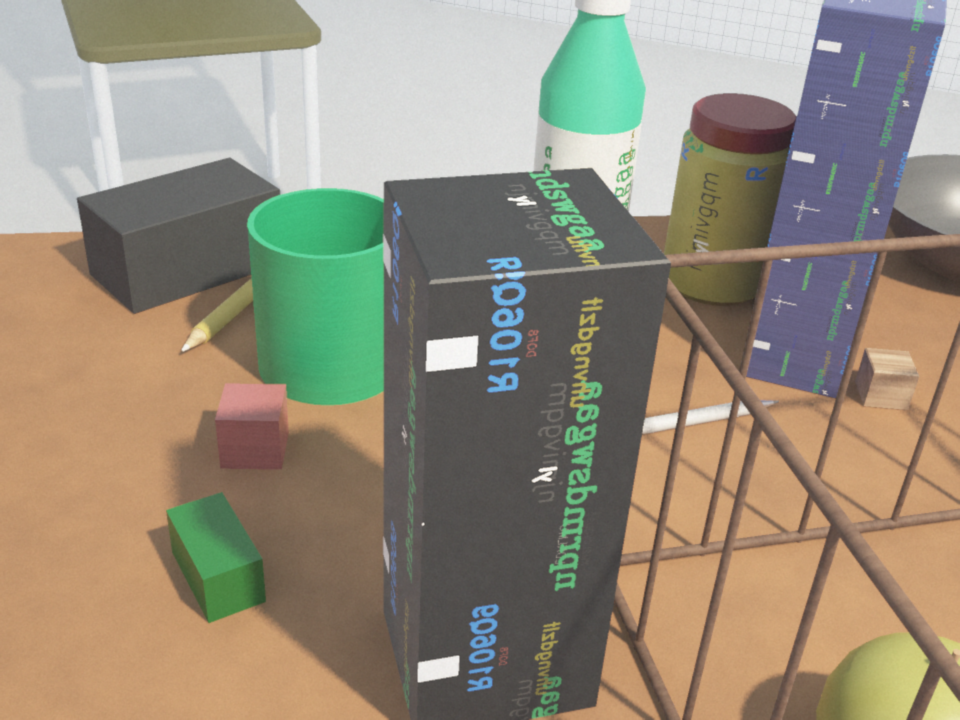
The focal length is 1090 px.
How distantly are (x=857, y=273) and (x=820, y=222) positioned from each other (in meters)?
0.033

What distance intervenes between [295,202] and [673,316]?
0.237m

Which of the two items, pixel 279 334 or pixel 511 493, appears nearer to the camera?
pixel 511 493

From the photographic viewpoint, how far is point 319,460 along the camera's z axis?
1.734 feet

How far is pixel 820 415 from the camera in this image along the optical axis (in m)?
0.580

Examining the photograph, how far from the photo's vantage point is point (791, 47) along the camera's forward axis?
3.414 meters

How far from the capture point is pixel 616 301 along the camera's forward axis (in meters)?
0.309

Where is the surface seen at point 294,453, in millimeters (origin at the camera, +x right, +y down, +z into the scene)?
(-91, 46, 532)

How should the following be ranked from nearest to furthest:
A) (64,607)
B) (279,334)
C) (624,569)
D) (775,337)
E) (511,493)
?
(511,493)
(64,607)
(624,569)
(279,334)
(775,337)

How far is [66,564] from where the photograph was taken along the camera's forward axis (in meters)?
0.463

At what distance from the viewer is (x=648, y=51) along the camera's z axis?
3481mm

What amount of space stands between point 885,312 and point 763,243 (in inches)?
3.80

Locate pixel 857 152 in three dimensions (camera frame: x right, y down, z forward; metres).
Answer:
(0.181, -0.100, 0.521)

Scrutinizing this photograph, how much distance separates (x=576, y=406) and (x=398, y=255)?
71mm

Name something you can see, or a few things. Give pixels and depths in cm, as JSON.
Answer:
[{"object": "cube", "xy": [886, 379], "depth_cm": 57.8}, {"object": "jar", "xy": [727, 192], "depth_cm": 62.4}]

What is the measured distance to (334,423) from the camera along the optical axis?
0.553 m

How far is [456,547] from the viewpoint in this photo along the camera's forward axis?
13.67 inches

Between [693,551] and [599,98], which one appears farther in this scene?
[599,98]
